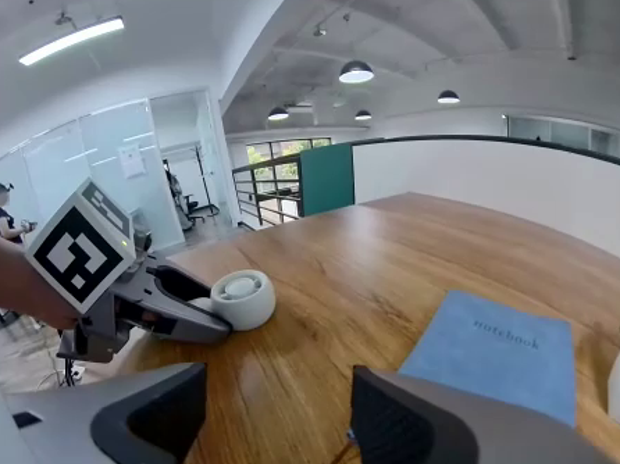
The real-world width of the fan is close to 7 cm.
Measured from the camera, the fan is 22 cm away.
